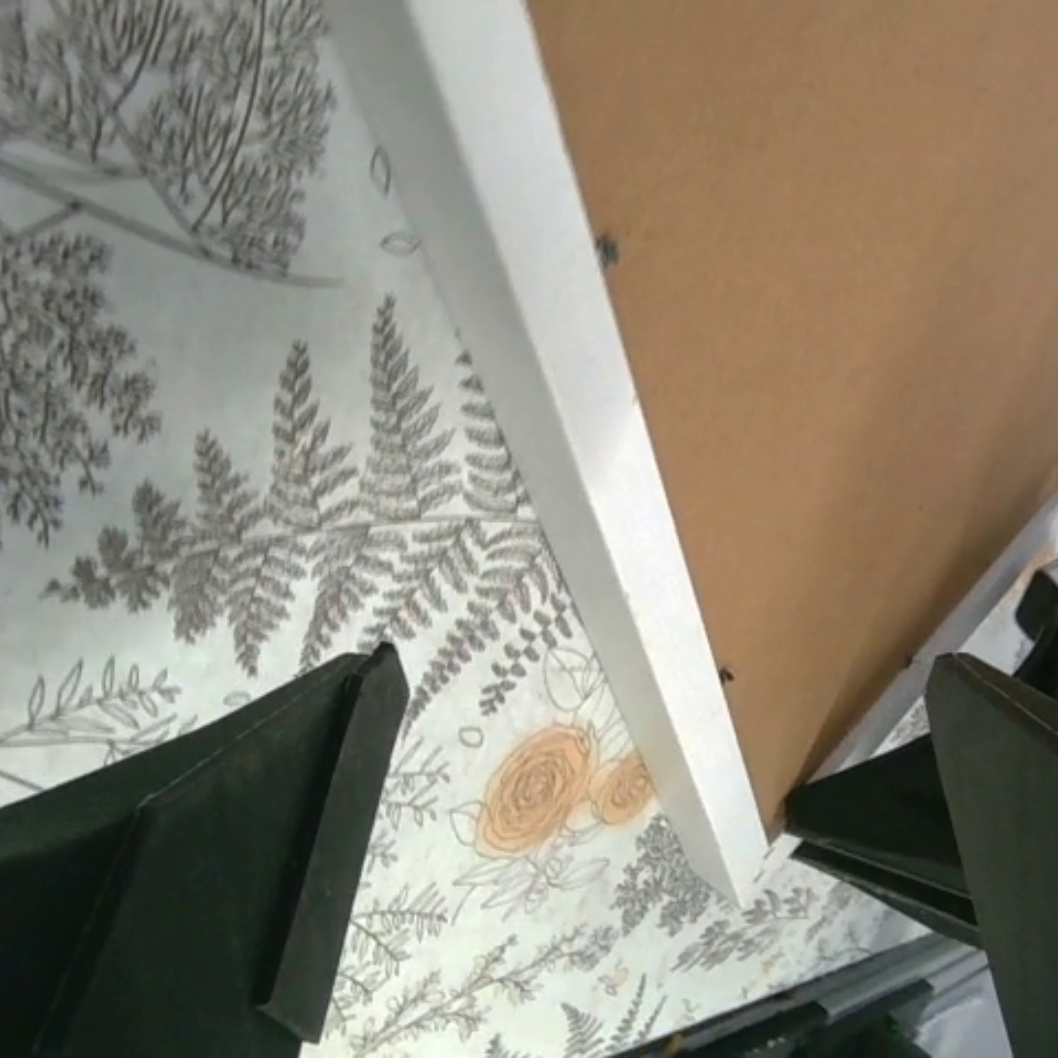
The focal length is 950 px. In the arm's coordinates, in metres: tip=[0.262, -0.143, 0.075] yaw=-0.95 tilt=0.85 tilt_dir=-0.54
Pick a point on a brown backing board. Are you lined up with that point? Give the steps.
Brown backing board: pixel (931, 197)
Going straight down, the gripper lands at: (418, 508)
Gap right in the picture ≈ 0.149 m
Gap up in the picture ≈ 0.038 m
Picture right, in the arm's axes = (cos(yaw), sin(yaw)) = (cos(-0.95), sin(-0.95)) = (0.582, -0.813)
Picture up, in the arm's axes = (-sin(yaw), cos(yaw)) = (0.813, 0.582)
Move = gap right × picture right + gap up × picture up = 0.149 × (0.582, -0.813) + 0.038 × (0.813, 0.582) = (0.118, -0.099) m
New position = tip + move = (0.262, -0.143) + (0.118, -0.099) = (0.380, -0.242) m
Distance to move = √(0.118² + (-0.099)²) = 0.154 m
Lined up (within 0.02 m)? 0.154 ≥ 0.02, so no
